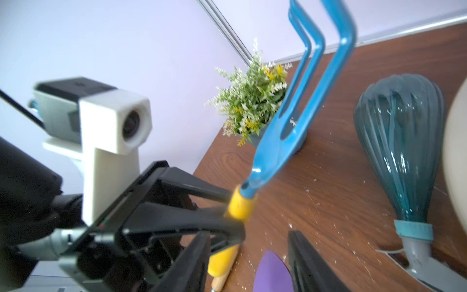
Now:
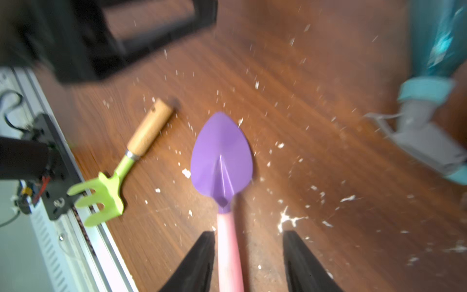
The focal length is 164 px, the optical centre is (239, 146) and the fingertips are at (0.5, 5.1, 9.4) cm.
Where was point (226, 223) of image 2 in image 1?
out of view
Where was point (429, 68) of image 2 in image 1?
[406, 213]
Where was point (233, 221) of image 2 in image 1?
out of view
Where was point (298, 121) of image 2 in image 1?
[326, 256]
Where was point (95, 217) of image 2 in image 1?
out of view
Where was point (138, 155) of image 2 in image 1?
[218, 291]
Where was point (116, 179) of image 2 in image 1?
out of view
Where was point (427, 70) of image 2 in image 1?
[406, 214]
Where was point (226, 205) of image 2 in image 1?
out of view
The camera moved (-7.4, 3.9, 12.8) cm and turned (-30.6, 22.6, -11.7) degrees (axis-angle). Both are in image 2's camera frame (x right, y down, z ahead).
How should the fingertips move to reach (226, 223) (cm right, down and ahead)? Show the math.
Match in image 1: out of view, so can't triangulate
Depth by eye ~ 17.4 cm
Right of the camera ~ -1.4 cm
Down from the camera ~ 7.6 cm
From the fingertips = (right, down, depth) - fingertips = (-1.4, 7.6, 17.4) - (0.5, 5.1, 9.4) = (-1.9, 2.5, 8.0) cm
Between the fingers? no
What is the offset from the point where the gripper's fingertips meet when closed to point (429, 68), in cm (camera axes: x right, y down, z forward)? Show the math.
Match in image 1: (406, 213)
Lens distortion: small
With the camera's turn undone = (406, 213) rotated by (30.6, -22.6, 11.7) degrees = (297, 135)
Disparity in x = 297 - 429 = -132 px
Pixels from centre = 297 - 239 = 58 px
Depth = (focal length * move right - pixels from centre * move ahead) / disparity = (164 * (-7.4) - 58 * 12.8) / (-132) = (-1213.6 - 742.4) / (-132) = -1956 / (-132) = 14.8 cm
Right of the camera ~ 17.2 cm
Down from the camera ~ -6.6 cm
From the fingertips = (right, down, depth) - fingertips = (17.2, -6.6, 14.8) - (0.5, 5.1, 9.4) = (16.7, -11.7, 5.4) cm
Between the fingers? no
